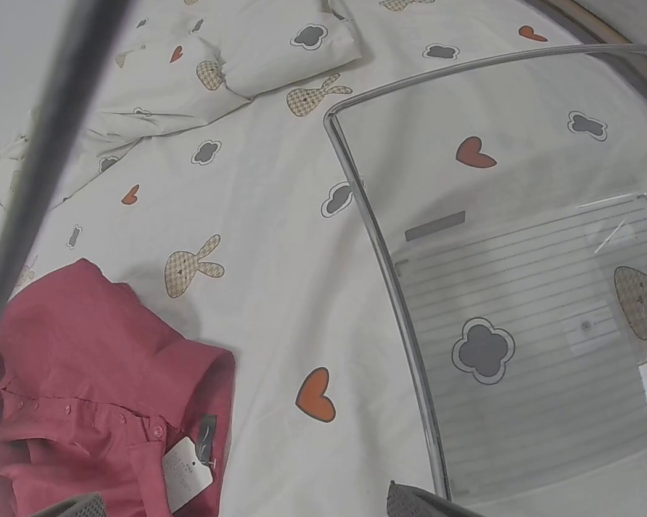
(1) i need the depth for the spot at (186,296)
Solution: It's about 32.1 centimetres away.
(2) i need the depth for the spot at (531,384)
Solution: It's about 21.0 centimetres away.
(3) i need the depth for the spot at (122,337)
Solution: It's about 26.2 centimetres away.
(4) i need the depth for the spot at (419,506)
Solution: It's about 7.2 centimetres away.
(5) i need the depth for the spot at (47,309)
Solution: It's about 27.5 centimetres away.
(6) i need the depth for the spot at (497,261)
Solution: It's about 26.0 centimetres away.
